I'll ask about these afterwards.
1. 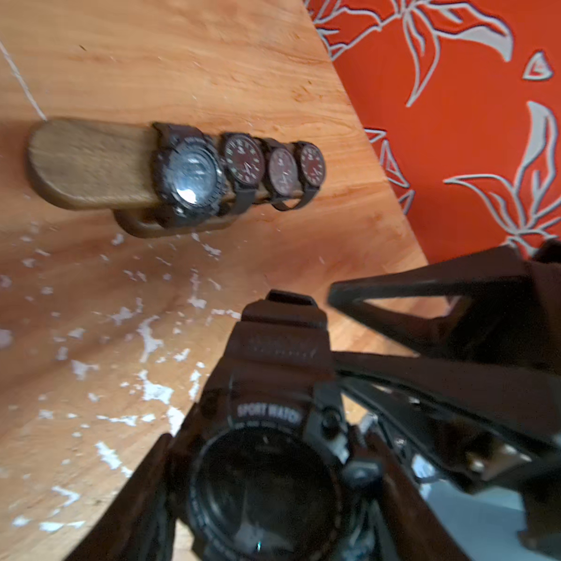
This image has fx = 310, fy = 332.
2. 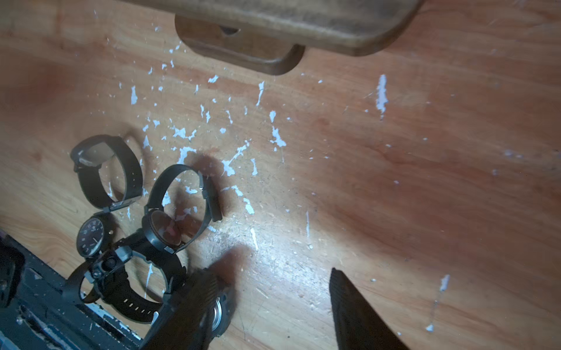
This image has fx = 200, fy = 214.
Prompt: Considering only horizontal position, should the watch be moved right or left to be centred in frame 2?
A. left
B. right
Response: B

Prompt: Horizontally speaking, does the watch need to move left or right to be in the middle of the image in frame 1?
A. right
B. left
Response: A

